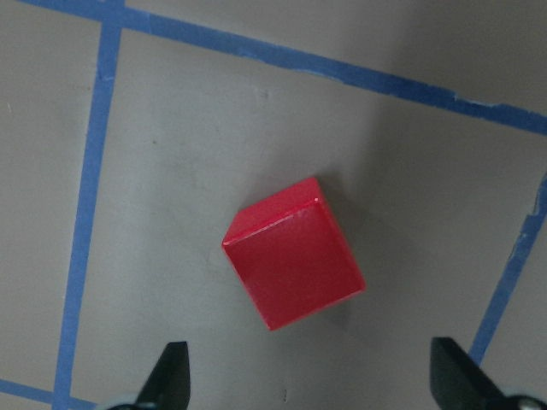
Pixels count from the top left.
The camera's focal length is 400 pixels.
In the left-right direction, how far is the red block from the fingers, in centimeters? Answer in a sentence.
To be in line with the red block, the fingertips should slide 0.8 cm to the left.
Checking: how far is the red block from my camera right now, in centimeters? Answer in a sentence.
In this image, the depth of the red block is roughly 17.1 cm.
